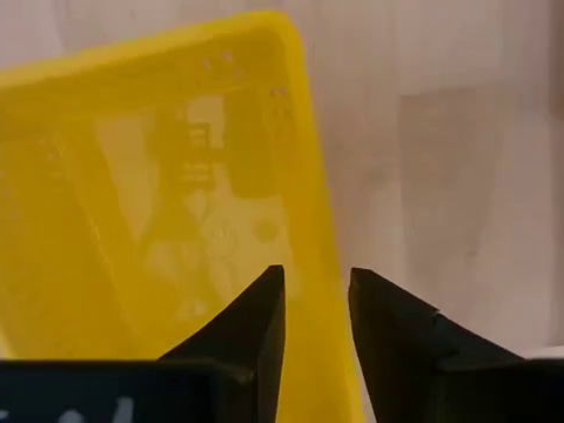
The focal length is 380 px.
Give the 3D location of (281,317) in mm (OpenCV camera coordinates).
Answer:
(0, 23, 83)

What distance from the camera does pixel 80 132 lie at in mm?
165

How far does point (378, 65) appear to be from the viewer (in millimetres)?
162

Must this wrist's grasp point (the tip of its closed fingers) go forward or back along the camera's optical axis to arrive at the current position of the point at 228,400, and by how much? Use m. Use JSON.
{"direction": "back", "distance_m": 0.066}

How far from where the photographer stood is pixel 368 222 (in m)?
0.186

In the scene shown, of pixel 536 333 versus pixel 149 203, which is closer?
pixel 149 203

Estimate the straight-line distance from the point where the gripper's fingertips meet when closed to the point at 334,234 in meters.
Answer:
0.077

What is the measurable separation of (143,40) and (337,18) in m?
0.079

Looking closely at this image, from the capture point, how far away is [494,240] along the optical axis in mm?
191

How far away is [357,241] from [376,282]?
9.9 cm

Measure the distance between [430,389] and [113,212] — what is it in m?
0.159

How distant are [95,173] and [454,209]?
0.555ft

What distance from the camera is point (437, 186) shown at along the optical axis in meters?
0.181

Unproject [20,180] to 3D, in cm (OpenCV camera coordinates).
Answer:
(-10.7, -1.3, 15.6)

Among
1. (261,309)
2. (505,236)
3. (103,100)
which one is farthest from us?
(505,236)

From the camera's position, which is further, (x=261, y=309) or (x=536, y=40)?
(x=536, y=40)

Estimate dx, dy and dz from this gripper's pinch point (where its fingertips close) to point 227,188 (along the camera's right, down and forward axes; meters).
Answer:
(-0.036, -0.030, 0.066)

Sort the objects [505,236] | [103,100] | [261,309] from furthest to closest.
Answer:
[505,236]
[103,100]
[261,309]

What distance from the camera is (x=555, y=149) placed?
17.7 cm

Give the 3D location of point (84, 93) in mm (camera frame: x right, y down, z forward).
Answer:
(-82, -49, 158)

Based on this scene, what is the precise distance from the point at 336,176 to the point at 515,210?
0.092 metres

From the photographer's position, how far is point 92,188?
0.174 metres

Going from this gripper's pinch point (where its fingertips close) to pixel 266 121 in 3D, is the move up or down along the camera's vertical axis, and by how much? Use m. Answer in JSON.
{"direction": "up", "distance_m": 0.058}

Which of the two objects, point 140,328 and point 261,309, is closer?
point 261,309

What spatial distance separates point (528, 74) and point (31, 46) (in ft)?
0.690

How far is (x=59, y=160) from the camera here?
0.168 meters

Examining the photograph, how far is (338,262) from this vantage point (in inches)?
7.54
